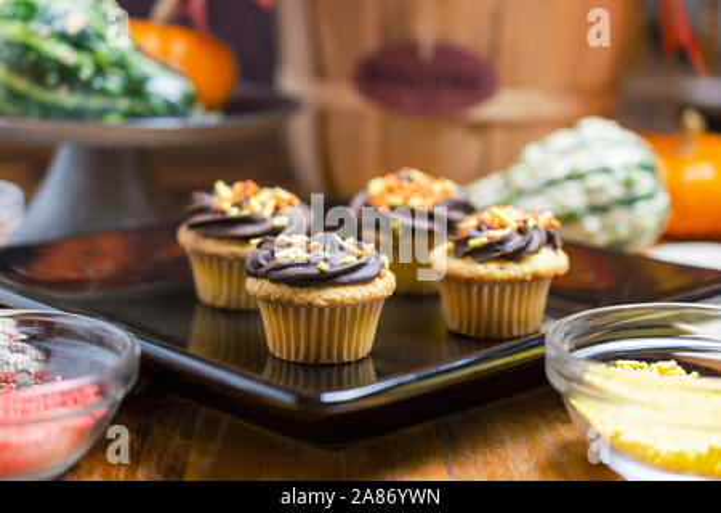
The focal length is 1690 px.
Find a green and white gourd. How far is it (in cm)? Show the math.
Pixel: (587, 185)
Endpoints: (468, 185), (667, 197)
Span in the image = √((667 − 468)² + (197 − 185)²) = 199 px
True span ≈ 13.0 cm
Distance from the camera = focal length × true span / span in the image = 1690 × 13.0 / 199 = 110.4 cm
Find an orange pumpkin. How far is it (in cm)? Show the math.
Pixel: (191, 58)
Endpoints: (132, 20), (234, 85)
Span in the image = √((234 − 132)² + (85 − 20)²) = 121 px
True span ≈ 8.9 cm
Distance from the camera = focal length × true span / span in the image = 1690 × 8.9 / 121 = 124.3 cm
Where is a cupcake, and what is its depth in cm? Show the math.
Pixel: (318, 295)
Endpoints: (245, 265), (377, 321)
Span in the image = √((377 − 245)² + (321 − 265)²) = 143 px
True span ≈ 6.7 cm
Distance from the camera = focal length × true span / span in the image = 1690 × 6.7 / 143 = 79.2 cm
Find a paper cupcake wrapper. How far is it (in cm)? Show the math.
Pixel: (321, 331)
Endpoints: (266, 332), (374, 331)
Span in the image = √((374 − 266)² + (332 − 331)²) = 108 px
True span ≈ 5.1 cm
Distance from the camera = focal length × true span / span in the image = 1690 × 5.1 / 108 = 79.8 cm
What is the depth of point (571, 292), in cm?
91.4
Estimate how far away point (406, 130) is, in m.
1.188
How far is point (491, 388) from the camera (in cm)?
76.3
